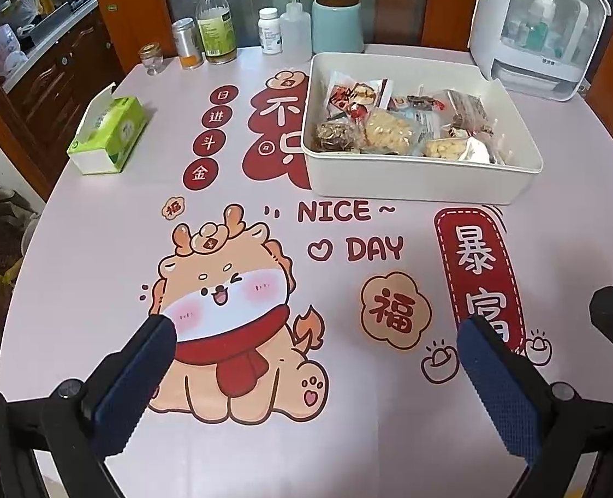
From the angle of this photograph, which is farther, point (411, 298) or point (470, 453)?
point (411, 298)

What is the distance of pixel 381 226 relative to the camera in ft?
1.355

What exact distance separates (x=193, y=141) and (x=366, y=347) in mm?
412

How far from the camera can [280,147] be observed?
49.1cm

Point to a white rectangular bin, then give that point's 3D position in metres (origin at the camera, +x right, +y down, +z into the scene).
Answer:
(403, 180), at (0.117, -0.081, 0.389)

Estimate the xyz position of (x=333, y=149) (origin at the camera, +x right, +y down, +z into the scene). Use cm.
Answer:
(3.6, -13.2, 43.5)

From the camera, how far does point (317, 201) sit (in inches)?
17.19

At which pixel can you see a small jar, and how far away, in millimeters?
[152,58], 610 millimeters

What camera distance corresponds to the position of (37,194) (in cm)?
109.8

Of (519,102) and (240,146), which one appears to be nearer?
(240,146)

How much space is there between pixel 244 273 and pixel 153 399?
0.605 feet

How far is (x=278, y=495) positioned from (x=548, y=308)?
0.379m

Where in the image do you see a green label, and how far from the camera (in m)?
(215, 25), 0.547 m

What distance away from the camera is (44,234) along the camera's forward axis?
0.434 metres

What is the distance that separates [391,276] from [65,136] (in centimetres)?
158.8

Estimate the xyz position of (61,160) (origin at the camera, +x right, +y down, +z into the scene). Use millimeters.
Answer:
(-1130, -379, 1201)

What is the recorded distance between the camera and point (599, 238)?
14.99 inches

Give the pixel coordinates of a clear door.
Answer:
[536,22]

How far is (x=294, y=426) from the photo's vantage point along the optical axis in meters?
0.304

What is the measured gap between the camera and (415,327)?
34.8 cm

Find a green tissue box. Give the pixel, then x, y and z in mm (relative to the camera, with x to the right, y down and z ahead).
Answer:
(111, 134), at (-311, -175, 444)

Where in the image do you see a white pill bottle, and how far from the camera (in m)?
(269, 29), 0.583 m

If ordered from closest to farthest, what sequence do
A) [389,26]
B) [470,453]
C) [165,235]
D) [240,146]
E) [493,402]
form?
[493,402], [470,453], [165,235], [240,146], [389,26]
